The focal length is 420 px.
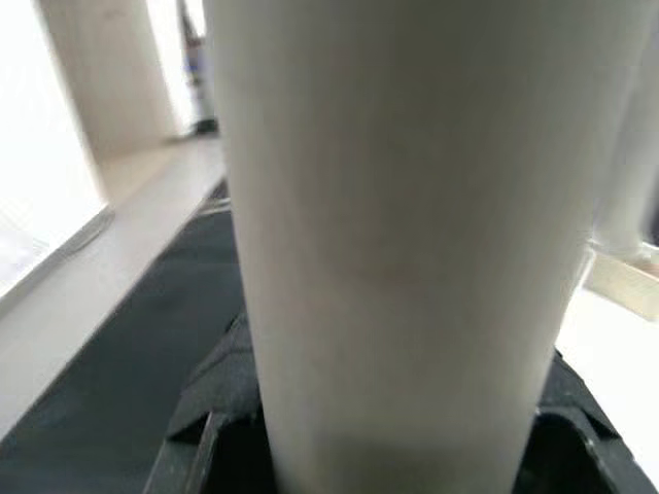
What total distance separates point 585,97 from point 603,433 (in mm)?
51

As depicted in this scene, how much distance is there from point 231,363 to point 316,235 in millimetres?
32

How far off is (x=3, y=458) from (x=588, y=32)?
0.299 m

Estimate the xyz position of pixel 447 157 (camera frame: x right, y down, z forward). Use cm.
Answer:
(1.1, -0.8, 3.9)

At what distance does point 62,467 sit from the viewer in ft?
0.696

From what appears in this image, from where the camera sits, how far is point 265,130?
0.042 metres

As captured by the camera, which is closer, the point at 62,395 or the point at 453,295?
the point at 453,295

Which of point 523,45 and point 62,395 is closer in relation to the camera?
point 523,45

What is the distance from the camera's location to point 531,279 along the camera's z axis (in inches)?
1.83

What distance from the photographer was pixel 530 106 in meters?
0.037

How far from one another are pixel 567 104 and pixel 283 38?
26 mm

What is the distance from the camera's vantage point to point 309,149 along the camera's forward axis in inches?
1.60

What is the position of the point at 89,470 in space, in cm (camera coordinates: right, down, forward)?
(-12.2, 11.6, 20.9)

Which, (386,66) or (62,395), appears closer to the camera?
(386,66)

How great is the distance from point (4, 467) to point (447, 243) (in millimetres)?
275

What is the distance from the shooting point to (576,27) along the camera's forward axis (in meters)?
0.036

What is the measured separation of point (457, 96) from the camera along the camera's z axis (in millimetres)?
37

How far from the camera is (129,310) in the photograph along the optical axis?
0.322 m

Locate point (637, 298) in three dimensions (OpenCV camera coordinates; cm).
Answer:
(21.2, 4.0, 28.5)

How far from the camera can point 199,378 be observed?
0.064 m
